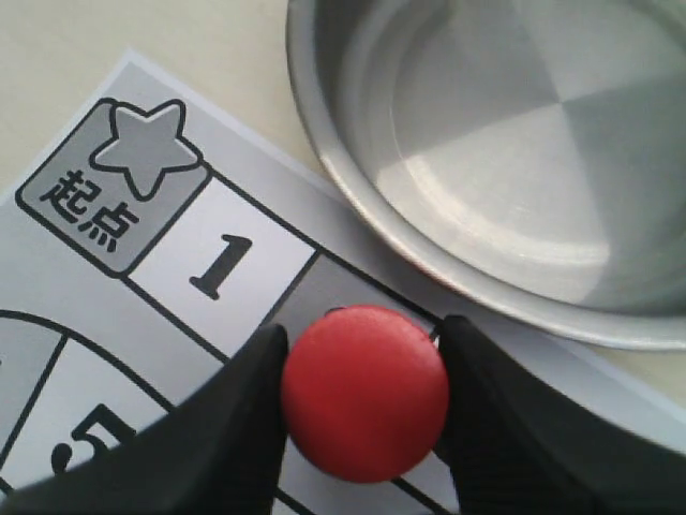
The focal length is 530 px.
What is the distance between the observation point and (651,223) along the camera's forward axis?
170 mm

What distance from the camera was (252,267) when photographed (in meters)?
0.173

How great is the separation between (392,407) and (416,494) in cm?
6.3

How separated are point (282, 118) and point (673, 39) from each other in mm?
142

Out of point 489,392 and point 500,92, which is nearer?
point 489,392

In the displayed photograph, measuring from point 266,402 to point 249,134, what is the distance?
115 millimetres

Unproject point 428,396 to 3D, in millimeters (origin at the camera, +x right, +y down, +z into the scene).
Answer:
(17, 31, 104)

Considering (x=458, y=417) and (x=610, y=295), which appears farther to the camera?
(x=610, y=295)

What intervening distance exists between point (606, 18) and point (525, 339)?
0.122 m

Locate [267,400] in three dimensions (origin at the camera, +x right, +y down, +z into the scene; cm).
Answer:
(-1.3, 2.9, 9.4)

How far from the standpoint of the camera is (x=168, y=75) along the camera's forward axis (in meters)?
0.194

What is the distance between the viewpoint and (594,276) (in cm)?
16.5

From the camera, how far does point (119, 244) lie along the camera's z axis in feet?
0.578

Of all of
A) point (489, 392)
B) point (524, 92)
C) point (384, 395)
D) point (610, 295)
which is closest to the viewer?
point (489, 392)

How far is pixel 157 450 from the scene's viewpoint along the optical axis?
0.067m

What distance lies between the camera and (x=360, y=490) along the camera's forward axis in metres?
0.152

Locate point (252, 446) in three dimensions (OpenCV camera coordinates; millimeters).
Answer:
(-14, 33, 82)

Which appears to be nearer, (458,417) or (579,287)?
(458,417)

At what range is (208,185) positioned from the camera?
182mm

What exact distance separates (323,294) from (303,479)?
0.054 meters

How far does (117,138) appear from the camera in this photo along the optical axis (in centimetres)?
18.7

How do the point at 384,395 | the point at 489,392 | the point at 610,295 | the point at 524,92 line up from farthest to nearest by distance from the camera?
the point at 524,92 → the point at 610,295 → the point at 384,395 → the point at 489,392

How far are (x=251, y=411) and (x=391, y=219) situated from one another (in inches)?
2.50
